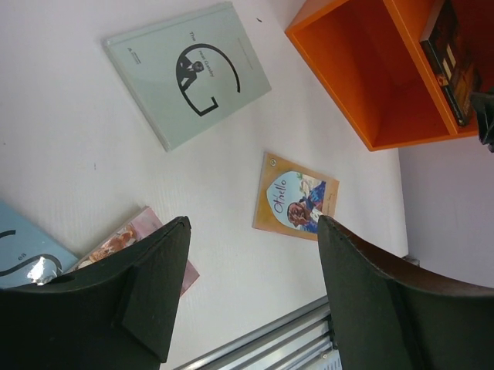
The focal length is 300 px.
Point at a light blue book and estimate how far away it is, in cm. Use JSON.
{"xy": [189, 68], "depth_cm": 41.5}
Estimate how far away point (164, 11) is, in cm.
41.3
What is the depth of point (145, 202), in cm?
38.6
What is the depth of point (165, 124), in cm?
39.2
